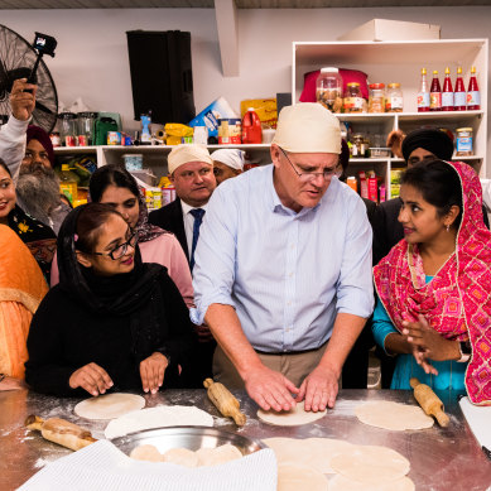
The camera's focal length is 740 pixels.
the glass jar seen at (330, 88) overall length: 0.2 metres
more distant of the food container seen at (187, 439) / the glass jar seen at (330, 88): the glass jar
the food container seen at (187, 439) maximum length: 0.3 metres
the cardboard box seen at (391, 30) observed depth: 3.7 metres
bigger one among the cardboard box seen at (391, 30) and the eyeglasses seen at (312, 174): the cardboard box
